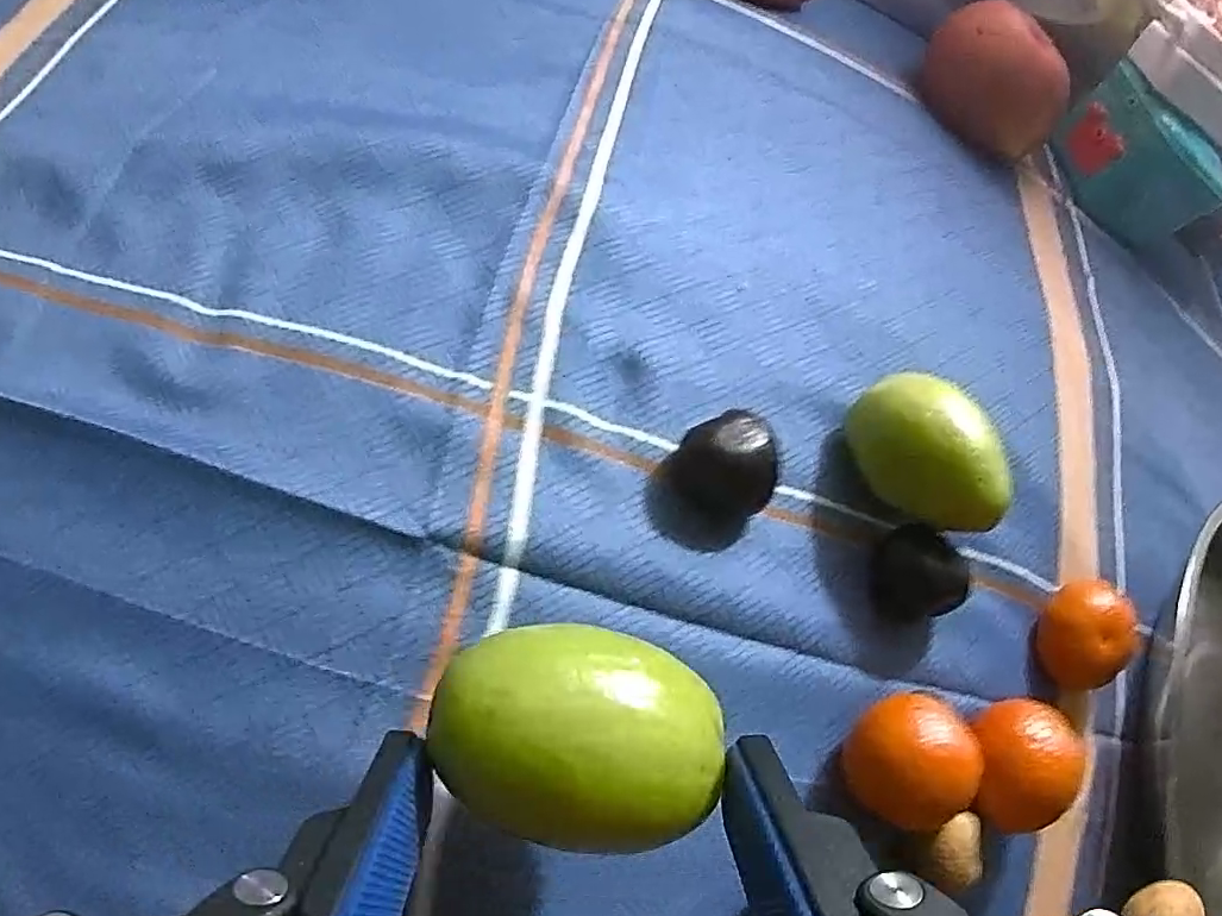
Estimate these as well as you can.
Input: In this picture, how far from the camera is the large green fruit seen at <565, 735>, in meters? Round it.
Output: 0.10 m
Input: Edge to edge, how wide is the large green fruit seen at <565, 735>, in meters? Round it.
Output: 0.05 m
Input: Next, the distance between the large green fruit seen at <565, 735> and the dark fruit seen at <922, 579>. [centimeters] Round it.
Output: 12 cm
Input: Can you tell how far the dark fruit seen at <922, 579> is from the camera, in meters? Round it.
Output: 0.18 m
